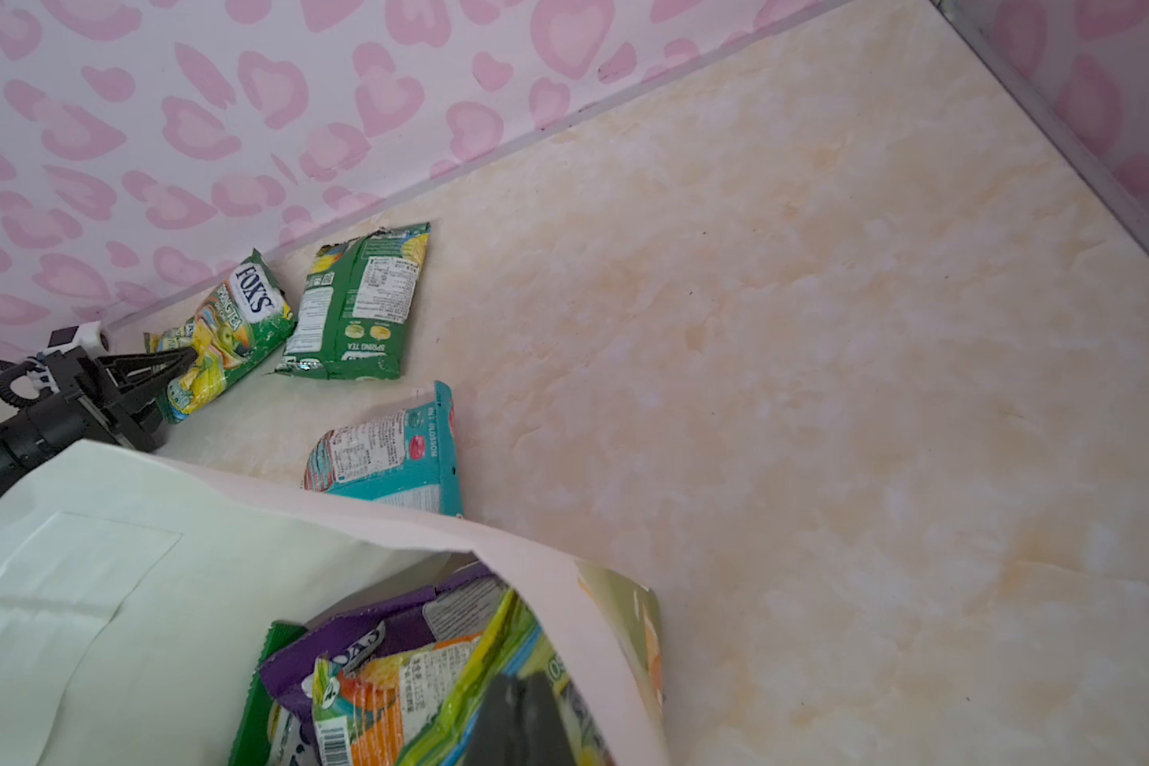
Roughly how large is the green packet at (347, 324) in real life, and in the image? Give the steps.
Physical size ≈ 13.3 cm
Edge pixels: (336, 379), (367, 235)
Size in the image = √((367 − 336)² + (379 − 235)²) = 147 px
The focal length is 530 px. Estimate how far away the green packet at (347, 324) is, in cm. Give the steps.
Depth = focal length × physical size ÷ size in the image = 530 × 13.3 ÷ 147 = 48.0 cm
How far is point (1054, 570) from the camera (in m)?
0.26
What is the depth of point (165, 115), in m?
0.48
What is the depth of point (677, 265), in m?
0.40
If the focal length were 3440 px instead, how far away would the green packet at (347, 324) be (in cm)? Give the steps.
Depth = focal length × physical size ÷ size in the image = 3440 × 13.3 ÷ 147 = 311.2 cm
